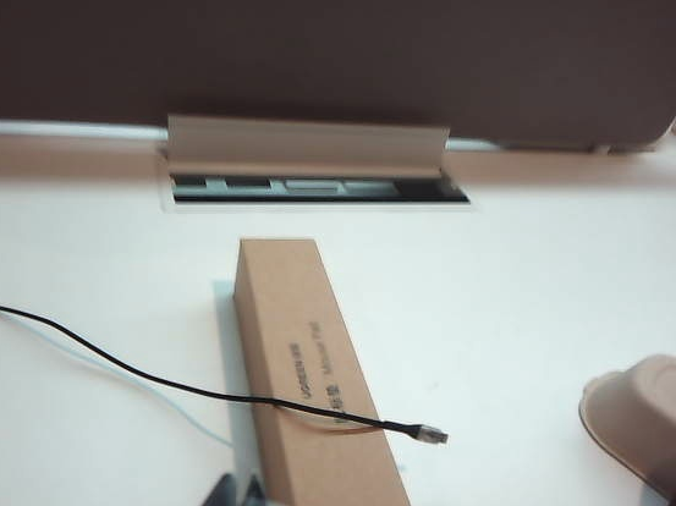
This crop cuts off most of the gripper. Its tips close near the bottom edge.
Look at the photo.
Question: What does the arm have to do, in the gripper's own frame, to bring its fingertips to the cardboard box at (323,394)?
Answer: right by 25 mm, down by 160 mm, forward by 209 mm

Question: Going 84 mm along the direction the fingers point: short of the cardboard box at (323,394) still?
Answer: yep

